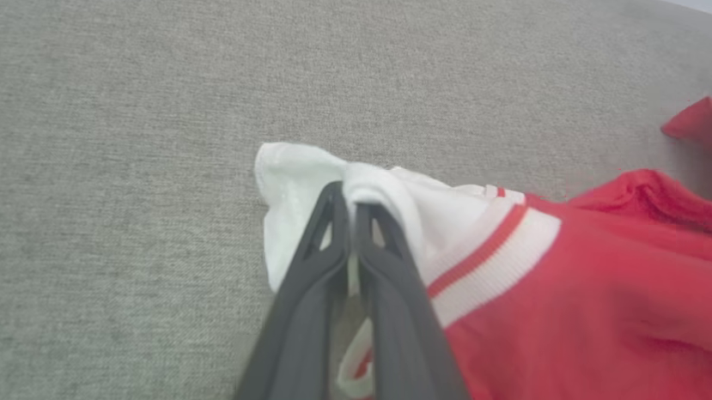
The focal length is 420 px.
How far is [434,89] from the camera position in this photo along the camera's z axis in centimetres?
23.9

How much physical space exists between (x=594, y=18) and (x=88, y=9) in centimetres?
37.8

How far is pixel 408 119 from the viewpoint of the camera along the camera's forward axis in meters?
0.221

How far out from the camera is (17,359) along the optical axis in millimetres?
133

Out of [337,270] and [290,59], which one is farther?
[290,59]

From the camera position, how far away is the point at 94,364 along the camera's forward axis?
13.8cm

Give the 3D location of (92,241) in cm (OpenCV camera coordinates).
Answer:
(-9.5, 1.5, 15.5)

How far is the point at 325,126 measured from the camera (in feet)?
0.676

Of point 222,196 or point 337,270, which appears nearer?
point 337,270

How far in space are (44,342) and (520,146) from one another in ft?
0.730

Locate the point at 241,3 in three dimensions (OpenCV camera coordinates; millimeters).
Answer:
(-69, -119, 247)

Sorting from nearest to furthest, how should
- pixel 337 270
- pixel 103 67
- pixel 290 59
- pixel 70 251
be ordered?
pixel 337 270
pixel 70 251
pixel 103 67
pixel 290 59

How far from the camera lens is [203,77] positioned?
0.206 meters

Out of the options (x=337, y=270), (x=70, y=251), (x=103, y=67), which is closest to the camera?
(x=337, y=270)

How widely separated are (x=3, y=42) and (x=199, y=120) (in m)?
0.103

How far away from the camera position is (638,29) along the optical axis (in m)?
0.355

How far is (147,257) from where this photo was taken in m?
0.156

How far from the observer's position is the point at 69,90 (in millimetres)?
186

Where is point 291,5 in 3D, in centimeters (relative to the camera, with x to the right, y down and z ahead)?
(-4.1, -12.3, 25.7)

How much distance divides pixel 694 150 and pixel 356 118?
0.231 meters

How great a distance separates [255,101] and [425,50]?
118 mm

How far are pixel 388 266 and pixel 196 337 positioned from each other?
9.8cm
